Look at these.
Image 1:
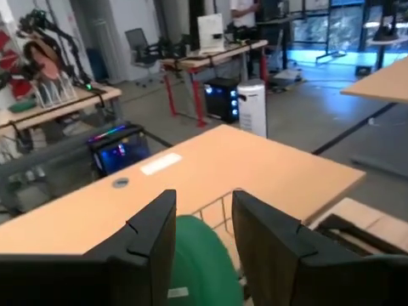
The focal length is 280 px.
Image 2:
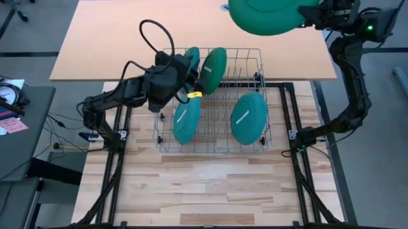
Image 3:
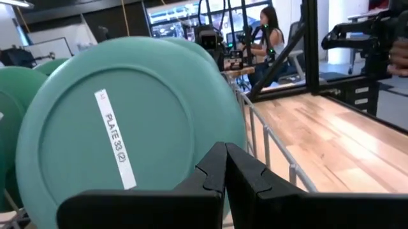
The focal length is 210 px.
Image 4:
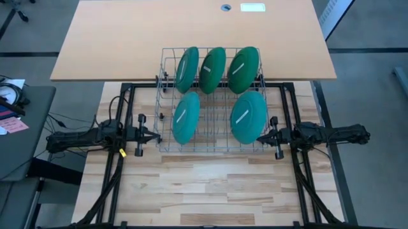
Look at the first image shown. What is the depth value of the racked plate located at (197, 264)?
410 mm.
